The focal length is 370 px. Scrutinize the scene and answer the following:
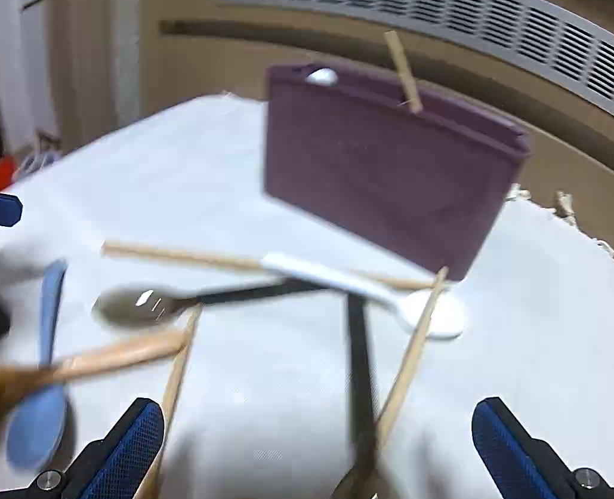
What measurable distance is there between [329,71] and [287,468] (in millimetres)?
291

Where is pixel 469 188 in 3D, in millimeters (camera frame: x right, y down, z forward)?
(97, -39, 204)

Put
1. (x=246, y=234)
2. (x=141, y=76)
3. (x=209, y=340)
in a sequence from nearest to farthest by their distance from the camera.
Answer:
(x=209, y=340) → (x=246, y=234) → (x=141, y=76)

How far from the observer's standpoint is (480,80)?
1.054ft

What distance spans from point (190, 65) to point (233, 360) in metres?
0.51

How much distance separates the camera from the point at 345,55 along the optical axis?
396mm

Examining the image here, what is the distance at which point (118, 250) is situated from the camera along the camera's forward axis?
0.23m

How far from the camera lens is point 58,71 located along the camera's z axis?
50.8cm

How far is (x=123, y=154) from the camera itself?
34.5 centimetres

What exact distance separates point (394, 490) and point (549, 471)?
0.320 ft

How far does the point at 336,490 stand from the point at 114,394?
0.383 feet

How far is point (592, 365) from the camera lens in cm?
19.6

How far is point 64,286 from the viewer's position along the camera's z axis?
7.99 inches

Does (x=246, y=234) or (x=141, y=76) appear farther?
(x=141, y=76)

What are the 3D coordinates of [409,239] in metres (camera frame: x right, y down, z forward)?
(0.070, -0.008, 0.246)

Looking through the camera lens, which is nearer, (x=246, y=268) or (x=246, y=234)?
(x=246, y=268)

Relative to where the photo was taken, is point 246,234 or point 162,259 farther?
point 246,234

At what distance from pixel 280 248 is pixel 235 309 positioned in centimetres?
6.1

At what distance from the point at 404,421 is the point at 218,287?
132 millimetres

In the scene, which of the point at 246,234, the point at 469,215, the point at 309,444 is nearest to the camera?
the point at 309,444

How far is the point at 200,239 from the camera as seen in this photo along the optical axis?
252 mm

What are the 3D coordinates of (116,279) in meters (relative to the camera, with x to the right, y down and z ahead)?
(-0.123, 0.016, 0.214)

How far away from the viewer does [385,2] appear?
0.33 metres
